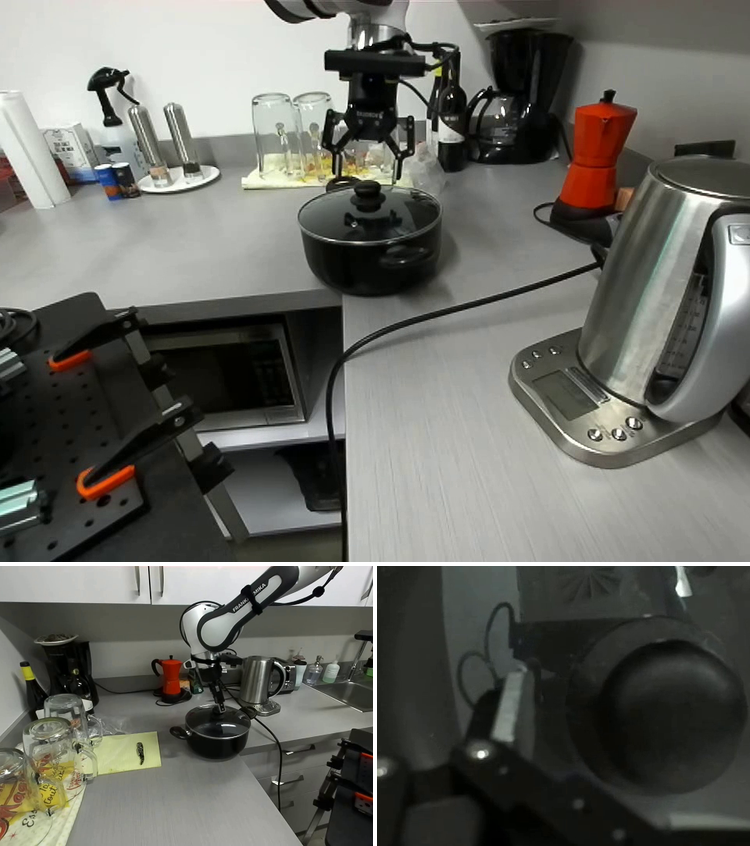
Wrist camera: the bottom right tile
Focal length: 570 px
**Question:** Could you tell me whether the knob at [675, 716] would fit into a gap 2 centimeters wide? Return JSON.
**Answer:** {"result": false}

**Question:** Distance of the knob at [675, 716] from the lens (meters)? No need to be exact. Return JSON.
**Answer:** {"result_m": 0.17}

